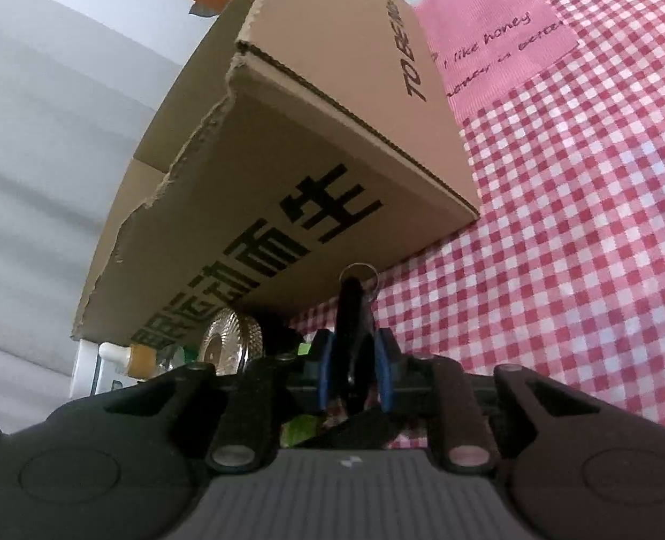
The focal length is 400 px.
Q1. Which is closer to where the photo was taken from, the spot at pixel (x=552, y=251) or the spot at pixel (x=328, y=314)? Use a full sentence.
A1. Of the spot at pixel (x=552, y=251) and the spot at pixel (x=328, y=314), nearest the camera position is the spot at pixel (x=552, y=251).

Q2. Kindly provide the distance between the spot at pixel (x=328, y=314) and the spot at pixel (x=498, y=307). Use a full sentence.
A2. The spot at pixel (x=328, y=314) and the spot at pixel (x=498, y=307) are 10.1 cm apart.

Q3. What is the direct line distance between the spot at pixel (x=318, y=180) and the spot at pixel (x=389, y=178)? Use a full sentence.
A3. distance from the spot at pixel (x=318, y=180) to the spot at pixel (x=389, y=178) is roughly 2.4 cm

